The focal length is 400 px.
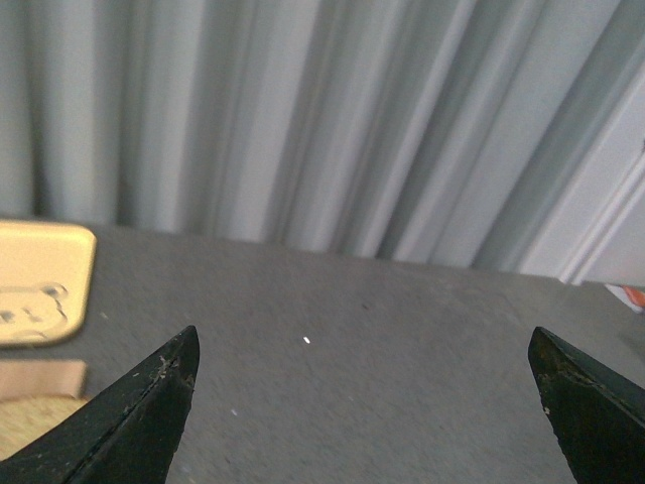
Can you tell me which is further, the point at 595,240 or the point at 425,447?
the point at 595,240

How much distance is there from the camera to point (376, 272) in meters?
0.740

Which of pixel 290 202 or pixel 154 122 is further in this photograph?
pixel 290 202

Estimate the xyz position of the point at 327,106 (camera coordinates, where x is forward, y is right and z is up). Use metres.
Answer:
(0.652, 0.007, 0.229)

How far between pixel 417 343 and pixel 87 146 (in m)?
0.550

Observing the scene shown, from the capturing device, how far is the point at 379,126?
2.232 feet

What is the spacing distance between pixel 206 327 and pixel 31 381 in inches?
7.16

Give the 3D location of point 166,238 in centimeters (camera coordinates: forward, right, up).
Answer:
(64.1, -25.0, 1.4)

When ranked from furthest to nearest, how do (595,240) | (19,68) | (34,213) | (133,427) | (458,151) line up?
(595,240), (458,151), (34,213), (19,68), (133,427)

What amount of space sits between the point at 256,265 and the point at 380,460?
34.8 cm

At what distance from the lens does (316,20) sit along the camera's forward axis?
54.6cm

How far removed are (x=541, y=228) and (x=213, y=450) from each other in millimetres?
763

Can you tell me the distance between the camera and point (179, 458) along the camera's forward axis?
0.345 m

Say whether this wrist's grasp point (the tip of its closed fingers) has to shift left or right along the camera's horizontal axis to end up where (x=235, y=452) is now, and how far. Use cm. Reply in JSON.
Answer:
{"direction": "left", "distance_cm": 8.8}

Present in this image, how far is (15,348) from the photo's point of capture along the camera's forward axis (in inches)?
15.27

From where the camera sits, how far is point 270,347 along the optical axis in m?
0.494

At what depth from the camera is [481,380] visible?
1.818 ft

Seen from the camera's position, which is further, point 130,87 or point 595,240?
point 595,240

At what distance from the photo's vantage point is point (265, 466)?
0.362m

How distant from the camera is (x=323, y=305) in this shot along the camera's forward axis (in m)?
0.607

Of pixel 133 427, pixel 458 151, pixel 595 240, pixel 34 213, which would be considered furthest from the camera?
pixel 595 240

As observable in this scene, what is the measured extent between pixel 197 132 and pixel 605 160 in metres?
0.740

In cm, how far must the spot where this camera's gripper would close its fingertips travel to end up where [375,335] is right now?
49.4

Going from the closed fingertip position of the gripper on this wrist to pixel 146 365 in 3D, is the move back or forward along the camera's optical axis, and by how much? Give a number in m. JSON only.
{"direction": "back", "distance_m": 0.019}

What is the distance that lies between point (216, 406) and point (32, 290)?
0.843 feet

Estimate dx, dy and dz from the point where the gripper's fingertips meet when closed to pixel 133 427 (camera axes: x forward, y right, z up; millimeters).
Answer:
(-29, -42, -10)

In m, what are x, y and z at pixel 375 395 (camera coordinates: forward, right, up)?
(0.475, 0.062, -0.176)
